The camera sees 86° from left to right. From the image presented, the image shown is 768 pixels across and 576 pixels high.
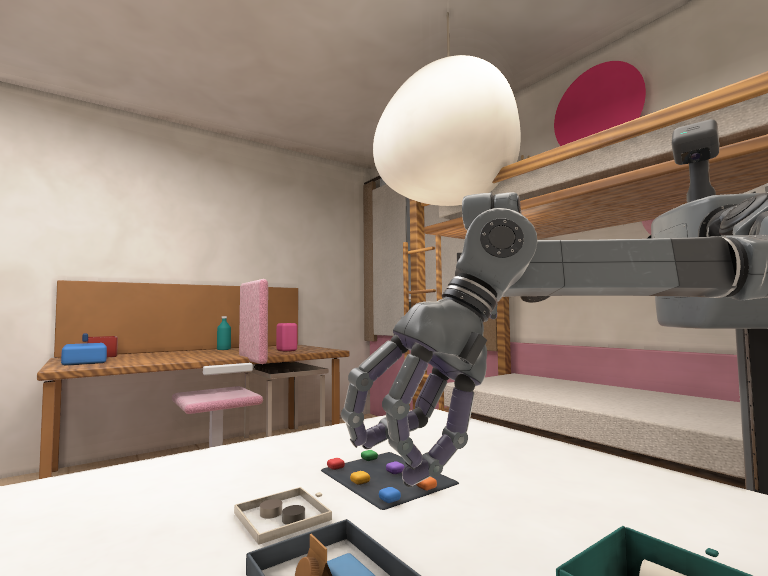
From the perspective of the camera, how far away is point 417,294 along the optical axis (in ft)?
8.18

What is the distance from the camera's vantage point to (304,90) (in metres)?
3.02

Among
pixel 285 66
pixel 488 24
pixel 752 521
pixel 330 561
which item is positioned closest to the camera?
pixel 330 561

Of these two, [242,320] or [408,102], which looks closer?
[408,102]

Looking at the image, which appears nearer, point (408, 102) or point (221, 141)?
point (408, 102)

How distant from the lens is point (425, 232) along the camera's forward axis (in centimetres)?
252.5

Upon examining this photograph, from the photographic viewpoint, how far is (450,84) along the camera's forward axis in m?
1.83

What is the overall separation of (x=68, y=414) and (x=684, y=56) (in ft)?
14.73

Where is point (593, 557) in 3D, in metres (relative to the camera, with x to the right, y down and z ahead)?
(0.224, 0.288, 0.442)

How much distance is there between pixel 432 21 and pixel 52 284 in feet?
10.15

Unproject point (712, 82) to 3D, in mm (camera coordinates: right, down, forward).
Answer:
(1671, -1045, 2105)

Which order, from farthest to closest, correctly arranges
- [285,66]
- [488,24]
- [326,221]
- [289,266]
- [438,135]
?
[326,221] → [289,266] → [285,66] → [488,24] → [438,135]

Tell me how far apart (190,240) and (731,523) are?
369.9 cm

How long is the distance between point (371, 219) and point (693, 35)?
2926 millimetres

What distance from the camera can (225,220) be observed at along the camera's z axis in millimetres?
3696

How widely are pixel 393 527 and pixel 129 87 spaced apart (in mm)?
3481

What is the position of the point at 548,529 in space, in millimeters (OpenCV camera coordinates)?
(233, 342, 586)

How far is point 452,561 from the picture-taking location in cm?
51.2

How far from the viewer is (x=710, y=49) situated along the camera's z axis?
2116 mm

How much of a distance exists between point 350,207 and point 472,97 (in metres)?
2.77

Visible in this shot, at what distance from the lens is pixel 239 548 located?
546 millimetres

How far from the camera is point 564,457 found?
2.880ft

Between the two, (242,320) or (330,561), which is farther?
(242,320)
